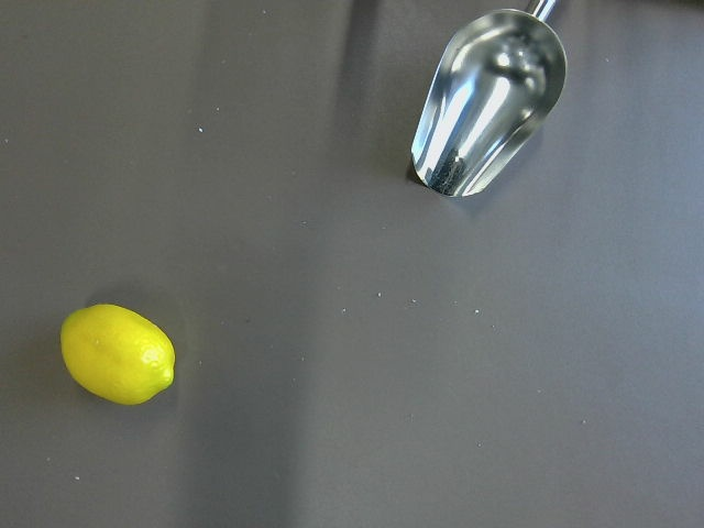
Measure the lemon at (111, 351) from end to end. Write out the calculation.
Physical size: about 8.8 cm
Edges: (62, 326), (171, 381)
Apparent size = sqrt((171 - 62)^2 + (381 - 326)^2) = 122 px
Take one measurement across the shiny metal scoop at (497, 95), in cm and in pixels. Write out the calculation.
Physical size: about 9.2 cm
Edges: (436, 71), (545, 115)
Apparent size = sqrt((545 - 436)^2 + (115 - 71)^2) = 118 px
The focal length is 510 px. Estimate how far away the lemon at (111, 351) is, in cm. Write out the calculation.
Distance = focal length * physical size / apparent size = 510 * 8.8 / 122 = 36.8 cm
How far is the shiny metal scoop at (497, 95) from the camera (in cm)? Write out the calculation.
Distance = focal length * physical size / apparent size = 510 * 9.2 / 118 = 39.8 cm
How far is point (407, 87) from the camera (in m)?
0.42
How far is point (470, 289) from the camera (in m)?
0.41
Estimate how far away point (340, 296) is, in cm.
40.8
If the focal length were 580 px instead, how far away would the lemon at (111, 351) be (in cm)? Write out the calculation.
Distance = focal length * physical size / apparent size = 580 * 8.8 / 122 = 41.8 cm
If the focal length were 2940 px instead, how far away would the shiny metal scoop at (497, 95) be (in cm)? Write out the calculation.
Distance = focal length * physical size / apparent size = 2940 * 9.2 / 118 = 229.2 cm
